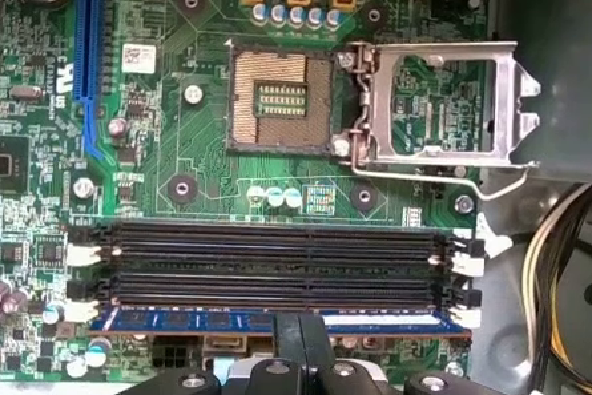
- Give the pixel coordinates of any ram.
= <181, 319>
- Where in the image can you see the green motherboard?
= <168, 123>
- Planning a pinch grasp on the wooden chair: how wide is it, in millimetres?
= Not found.
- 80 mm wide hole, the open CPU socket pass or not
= Yes.
